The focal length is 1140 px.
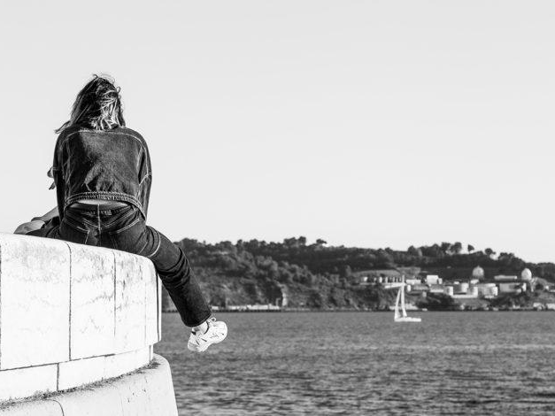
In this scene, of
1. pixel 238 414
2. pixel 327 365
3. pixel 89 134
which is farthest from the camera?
pixel 327 365

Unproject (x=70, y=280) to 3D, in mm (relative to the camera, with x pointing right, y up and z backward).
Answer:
(-808, -282, -4426)

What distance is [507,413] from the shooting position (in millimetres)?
41807

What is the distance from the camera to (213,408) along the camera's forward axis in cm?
4310

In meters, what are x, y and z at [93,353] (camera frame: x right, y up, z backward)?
(-0.76, -0.60, -4.70)

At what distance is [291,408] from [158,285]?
37.6 meters

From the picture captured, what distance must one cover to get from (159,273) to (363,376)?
55459mm

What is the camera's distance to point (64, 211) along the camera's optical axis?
5693mm

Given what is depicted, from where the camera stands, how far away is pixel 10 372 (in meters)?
3.91

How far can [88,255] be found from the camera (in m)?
4.67

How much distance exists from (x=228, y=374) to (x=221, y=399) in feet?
52.5

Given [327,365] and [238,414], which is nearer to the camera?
[238,414]

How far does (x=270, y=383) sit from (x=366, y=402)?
1111 cm

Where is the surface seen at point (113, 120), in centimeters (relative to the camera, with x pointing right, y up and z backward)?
(-83, 44, -576)

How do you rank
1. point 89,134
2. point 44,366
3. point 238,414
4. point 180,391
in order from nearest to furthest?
point 44,366 < point 89,134 < point 238,414 < point 180,391

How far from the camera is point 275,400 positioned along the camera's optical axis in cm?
4672

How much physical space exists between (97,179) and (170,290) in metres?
0.92

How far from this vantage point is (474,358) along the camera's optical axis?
79.6 meters

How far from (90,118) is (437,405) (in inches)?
1577

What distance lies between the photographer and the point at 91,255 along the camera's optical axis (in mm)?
4707

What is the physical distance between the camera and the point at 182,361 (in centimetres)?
7875

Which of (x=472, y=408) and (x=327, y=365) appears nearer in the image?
(x=472, y=408)
